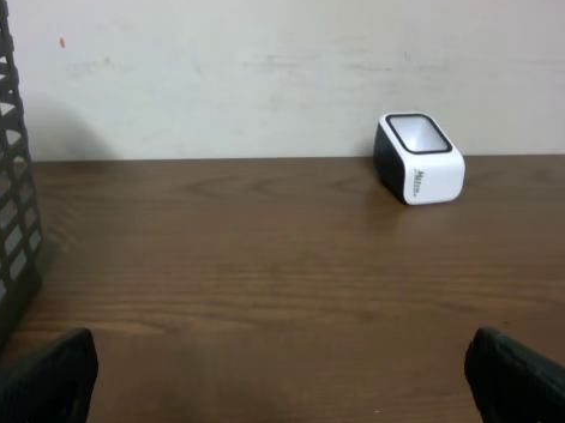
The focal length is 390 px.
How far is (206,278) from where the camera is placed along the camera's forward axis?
1.207ft

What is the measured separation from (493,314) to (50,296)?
39.0cm

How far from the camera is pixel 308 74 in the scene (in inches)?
21.88

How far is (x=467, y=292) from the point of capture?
36.7cm

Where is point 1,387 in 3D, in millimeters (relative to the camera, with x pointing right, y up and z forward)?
(-47, -30, 65)

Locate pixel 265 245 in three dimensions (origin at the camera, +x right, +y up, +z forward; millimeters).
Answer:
(-18, -36, 417)

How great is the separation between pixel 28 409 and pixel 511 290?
1.330 feet

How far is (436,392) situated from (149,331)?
221mm

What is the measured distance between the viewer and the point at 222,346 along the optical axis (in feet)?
0.989

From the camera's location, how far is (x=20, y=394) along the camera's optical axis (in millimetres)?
69

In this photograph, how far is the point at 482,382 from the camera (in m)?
0.088

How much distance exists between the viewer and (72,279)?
14.02 inches

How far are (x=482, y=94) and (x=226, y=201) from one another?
17.19 inches

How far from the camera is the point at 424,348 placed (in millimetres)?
309

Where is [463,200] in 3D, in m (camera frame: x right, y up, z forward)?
(0.243, 0.015, 0.523)

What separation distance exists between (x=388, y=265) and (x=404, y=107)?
308 mm

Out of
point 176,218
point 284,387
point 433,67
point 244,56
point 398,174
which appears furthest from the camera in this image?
point 433,67

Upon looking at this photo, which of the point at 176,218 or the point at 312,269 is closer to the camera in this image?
the point at 312,269

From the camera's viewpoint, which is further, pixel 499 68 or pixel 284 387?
pixel 499 68

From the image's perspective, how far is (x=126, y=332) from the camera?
0.308 m

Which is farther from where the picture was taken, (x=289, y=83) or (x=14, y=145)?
(x=289, y=83)

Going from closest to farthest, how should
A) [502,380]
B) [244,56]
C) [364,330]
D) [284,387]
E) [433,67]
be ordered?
1. [502,380]
2. [284,387]
3. [364,330]
4. [244,56]
5. [433,67]

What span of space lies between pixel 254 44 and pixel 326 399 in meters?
0.445
